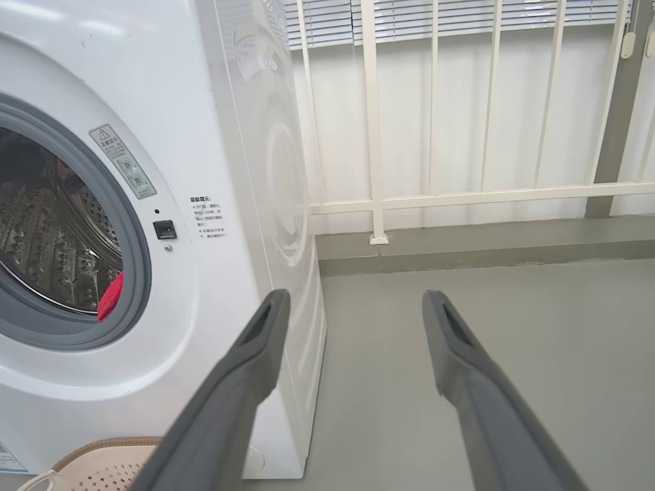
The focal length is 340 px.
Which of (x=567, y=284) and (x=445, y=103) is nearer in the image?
(x=567, y=284)

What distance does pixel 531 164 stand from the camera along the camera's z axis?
50.49 inches

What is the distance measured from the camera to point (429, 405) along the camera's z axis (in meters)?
0.677

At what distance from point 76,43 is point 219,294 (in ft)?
0.908

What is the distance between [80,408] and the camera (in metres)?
0.506

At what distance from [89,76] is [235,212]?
0.587 ft

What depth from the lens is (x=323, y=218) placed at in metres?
1.468

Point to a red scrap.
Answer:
[110,296]

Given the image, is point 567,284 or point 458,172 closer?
point 567,284

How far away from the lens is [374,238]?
135.2 cm

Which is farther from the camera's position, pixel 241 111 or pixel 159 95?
pixel 241 111

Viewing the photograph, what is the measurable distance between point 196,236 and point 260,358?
33.0 centimetres

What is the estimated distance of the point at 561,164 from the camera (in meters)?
1.313

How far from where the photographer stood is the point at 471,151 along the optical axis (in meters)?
1.303

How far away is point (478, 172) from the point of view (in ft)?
4.342

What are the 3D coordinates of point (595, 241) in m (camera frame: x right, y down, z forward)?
(0.975, -0.019, 1.158)

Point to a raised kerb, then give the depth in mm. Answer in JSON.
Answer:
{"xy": [522, 249], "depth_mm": 1179}

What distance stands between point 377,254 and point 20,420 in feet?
3.404

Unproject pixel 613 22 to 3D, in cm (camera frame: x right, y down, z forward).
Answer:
(94.5, -74.4, 107.2)

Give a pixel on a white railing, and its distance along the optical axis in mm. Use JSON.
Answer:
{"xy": [489, 191], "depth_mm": 1279}
